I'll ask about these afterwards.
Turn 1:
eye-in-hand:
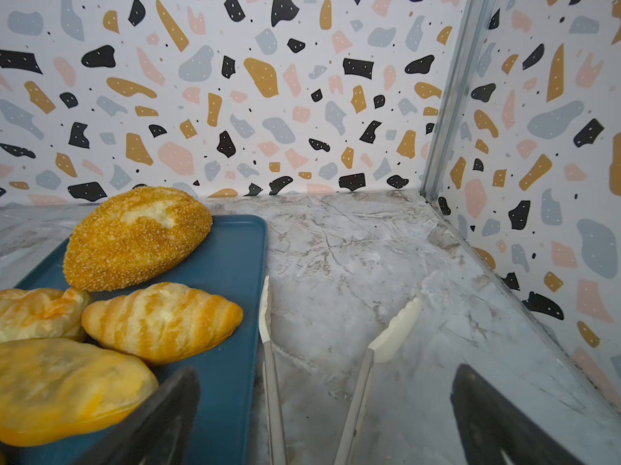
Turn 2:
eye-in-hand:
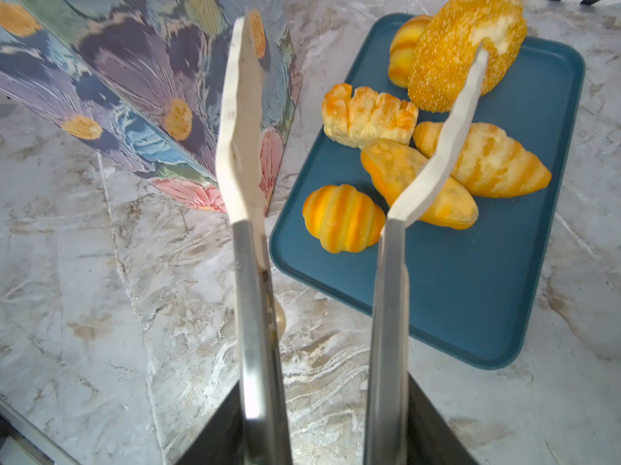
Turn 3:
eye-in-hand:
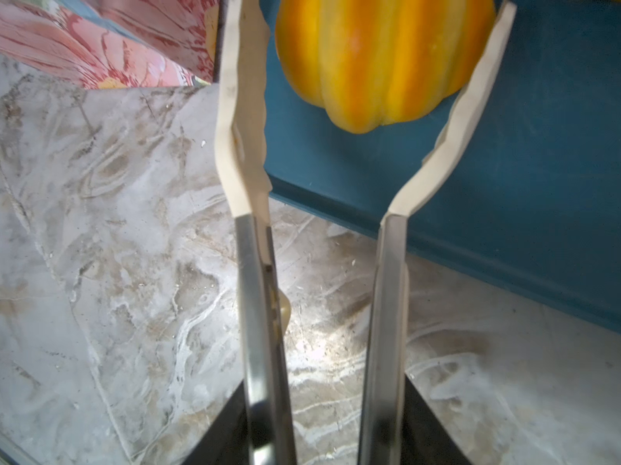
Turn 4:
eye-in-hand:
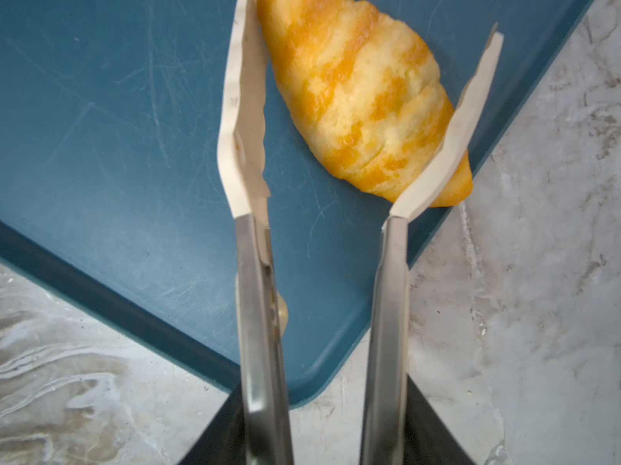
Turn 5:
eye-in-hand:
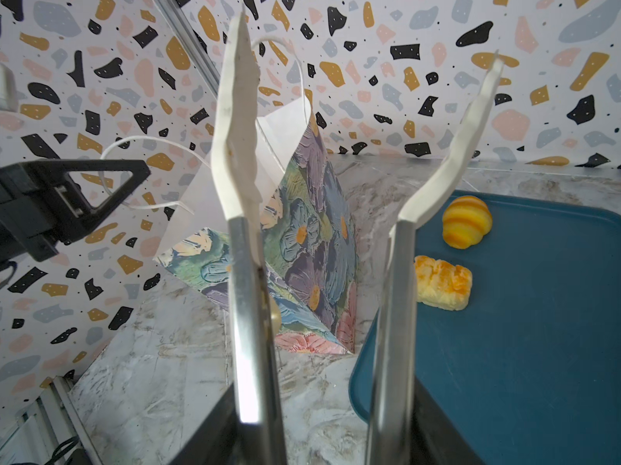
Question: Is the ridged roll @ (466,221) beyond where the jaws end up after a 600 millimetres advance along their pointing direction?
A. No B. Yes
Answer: A. No

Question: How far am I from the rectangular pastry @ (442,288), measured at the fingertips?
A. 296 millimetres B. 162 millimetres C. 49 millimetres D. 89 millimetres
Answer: A. 296 millimetres

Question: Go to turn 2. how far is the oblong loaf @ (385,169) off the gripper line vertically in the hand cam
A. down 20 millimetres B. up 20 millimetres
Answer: B. up 20 millimetres

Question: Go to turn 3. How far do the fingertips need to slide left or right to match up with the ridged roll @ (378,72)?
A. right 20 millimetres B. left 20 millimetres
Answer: A. right 20 millimetres

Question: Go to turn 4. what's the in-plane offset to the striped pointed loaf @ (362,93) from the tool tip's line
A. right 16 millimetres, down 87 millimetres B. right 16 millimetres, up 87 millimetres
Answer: B. right 16 millimetres, up 87 millimetres

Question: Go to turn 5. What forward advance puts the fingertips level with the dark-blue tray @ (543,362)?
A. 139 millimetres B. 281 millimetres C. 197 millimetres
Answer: A. 139 millimetres

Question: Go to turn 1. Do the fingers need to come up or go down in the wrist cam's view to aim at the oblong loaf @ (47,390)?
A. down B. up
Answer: A. down

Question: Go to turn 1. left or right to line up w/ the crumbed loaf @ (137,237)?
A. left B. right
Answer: A. left

